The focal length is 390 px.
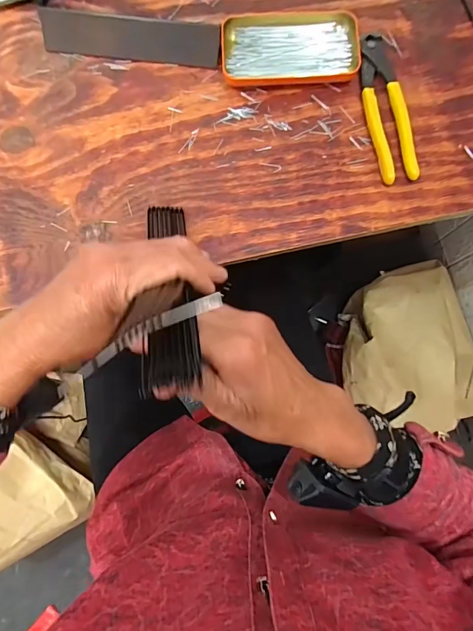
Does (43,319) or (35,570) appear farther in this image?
(35,570)

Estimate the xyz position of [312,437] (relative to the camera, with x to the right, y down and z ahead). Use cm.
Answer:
(5.2, 8.4, 26.9)

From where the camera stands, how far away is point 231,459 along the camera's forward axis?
50.1cm

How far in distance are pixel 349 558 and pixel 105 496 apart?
0.373m

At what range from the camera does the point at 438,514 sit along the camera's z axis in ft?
1.008

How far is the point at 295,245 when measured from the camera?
1.327 feet

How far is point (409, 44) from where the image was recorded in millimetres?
447

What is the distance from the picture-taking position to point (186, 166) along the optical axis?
1.372ft

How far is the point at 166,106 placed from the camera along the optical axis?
432 mm

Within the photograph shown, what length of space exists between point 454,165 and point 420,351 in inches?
22.16

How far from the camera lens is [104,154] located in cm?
42.2

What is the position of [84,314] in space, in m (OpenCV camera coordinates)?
(-0.099, -0.001, 0.257)

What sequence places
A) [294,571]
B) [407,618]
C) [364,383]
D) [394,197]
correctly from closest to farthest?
[407,618]
[294,571]
[394,197]
[364,383]

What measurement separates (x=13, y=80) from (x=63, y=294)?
1.109 ft

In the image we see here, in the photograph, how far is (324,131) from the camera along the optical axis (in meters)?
0.427

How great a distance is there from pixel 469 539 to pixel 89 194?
460 mm

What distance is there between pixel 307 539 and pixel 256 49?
486 millimetres

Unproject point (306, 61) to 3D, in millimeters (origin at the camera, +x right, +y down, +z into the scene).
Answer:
(77, -279, 431)

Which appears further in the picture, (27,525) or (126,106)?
(27,525)

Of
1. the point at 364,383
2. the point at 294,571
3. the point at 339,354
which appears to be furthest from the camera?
the point at 339,354

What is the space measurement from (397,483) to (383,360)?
2.083ft

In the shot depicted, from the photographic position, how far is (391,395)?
2.817 ft

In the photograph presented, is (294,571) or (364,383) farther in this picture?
(364,383)
